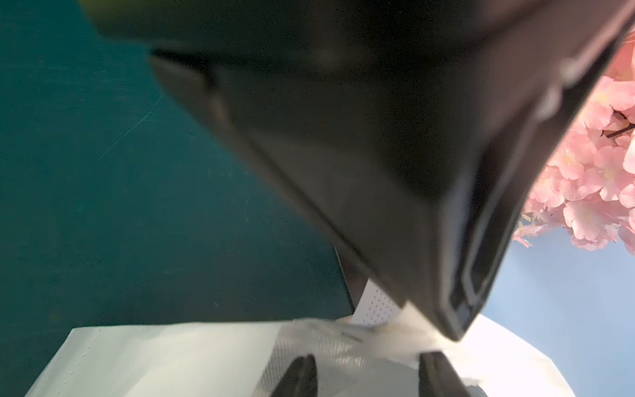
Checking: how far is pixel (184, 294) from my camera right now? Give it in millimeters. 362 mm
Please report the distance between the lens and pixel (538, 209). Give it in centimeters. 30.7 cm
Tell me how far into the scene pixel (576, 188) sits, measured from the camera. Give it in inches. 10.3 in
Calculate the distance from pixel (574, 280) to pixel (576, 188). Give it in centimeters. 27.9 cm
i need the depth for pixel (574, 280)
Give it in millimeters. 453 mm
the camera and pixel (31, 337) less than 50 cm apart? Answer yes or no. yes
